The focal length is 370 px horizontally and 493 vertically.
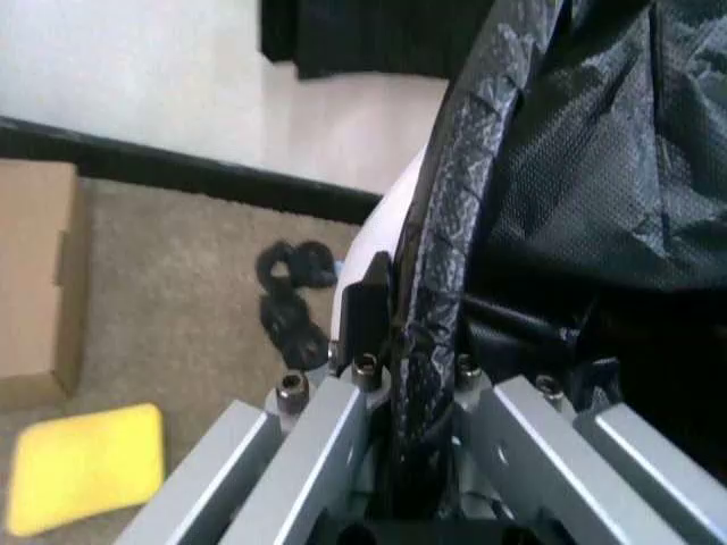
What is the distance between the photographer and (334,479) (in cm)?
7.2

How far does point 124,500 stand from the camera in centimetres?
32.0

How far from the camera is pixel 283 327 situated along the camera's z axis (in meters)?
0.468

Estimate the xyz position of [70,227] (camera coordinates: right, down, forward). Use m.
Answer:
(-0.308, -0.037, 0.382)

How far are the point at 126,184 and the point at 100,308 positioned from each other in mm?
138

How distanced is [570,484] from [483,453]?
0.025 metres

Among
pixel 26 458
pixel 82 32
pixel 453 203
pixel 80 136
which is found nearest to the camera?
pixel 453 203

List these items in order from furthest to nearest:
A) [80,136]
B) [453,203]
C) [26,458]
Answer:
1. [80,136]
2. [26,458]
3. [453,203]

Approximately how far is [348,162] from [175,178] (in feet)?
0.754

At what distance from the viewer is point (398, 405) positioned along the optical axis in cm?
8.2

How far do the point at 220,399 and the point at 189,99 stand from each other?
25.9 centimetres

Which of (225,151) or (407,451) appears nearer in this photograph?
(407,451)

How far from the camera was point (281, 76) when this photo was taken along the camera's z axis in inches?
16.40

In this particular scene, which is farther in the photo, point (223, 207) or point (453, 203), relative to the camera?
point (223, 207)

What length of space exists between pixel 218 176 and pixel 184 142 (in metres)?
0.052

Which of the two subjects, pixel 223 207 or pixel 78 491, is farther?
pixel 223 207

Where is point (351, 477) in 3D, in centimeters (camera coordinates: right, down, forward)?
(-0.2, 3.4, 8.2)

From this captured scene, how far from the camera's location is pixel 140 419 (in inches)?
13.59

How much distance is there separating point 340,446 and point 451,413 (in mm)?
27

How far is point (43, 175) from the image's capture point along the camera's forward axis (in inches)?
15.23

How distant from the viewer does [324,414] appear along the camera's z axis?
7.5cm

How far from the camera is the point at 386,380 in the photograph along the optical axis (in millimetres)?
92

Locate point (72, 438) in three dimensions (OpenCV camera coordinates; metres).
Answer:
(-0.259, 0.110, 0.322)
